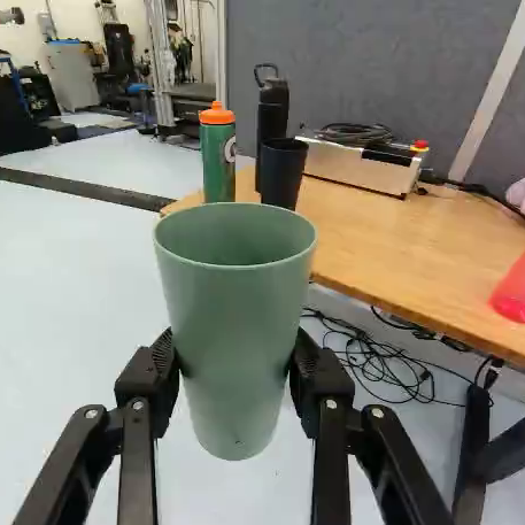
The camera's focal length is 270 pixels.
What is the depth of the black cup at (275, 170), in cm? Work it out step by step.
Actual span ≈ 7.8 cm
Edges: (260, 167), (301, 176)
Apparent span = √((301 − 260)² + (176 − 167)²) = 42 px
Distance = focal length × actual span / apparent span = 270 × 7.8 / 42 = 50.1 cm
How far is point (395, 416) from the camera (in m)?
0.12
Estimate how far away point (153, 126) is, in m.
3.96
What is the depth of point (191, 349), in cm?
13.4
